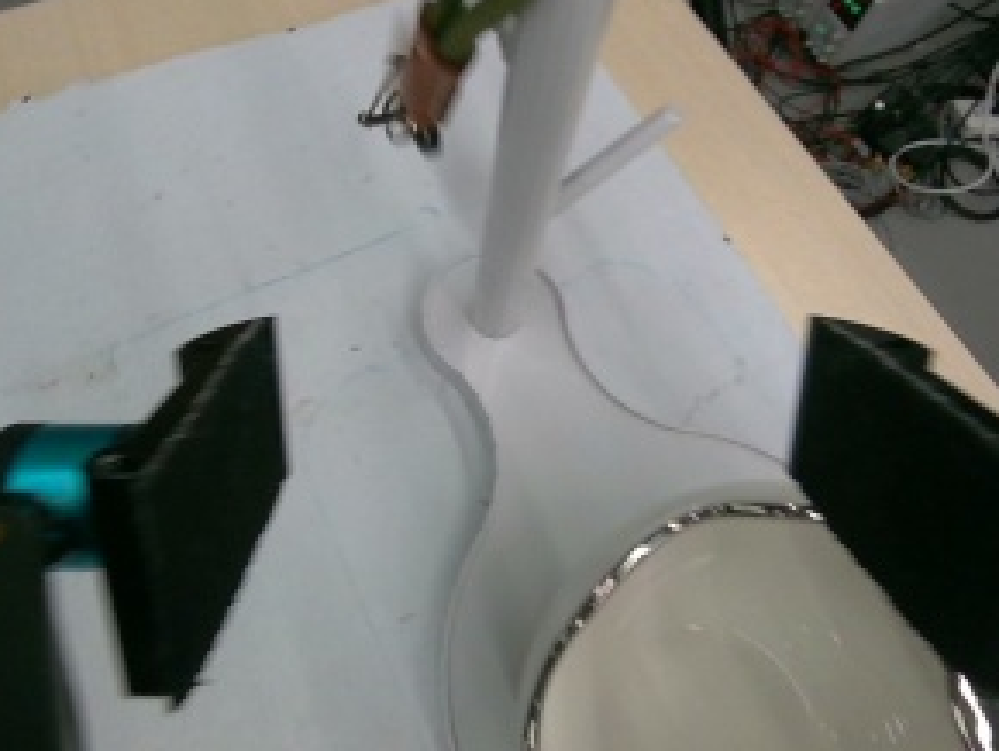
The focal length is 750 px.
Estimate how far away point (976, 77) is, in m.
1.216
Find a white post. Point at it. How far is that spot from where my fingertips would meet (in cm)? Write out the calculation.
Where the fingertips would meet: at (520, 380), depth ≈ 11.2 cm
White post: at (566, 18), depth ≈ 15.7 cm
Ahead = object depth - fingertip depth = 15.7 - 11.2 = 4.5 cm
Right of the fingertips ≈ 1.3 cm
Down from the fingertips ≈ -7.3 cm
Total distance = sqrt(ahead^2 + right^2 + down^2) = sqrt(4.5^2 + 1.3^2 + (-7.3)^2) = 8.7 cm
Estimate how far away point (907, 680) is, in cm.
19.2
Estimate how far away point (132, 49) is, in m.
0.380
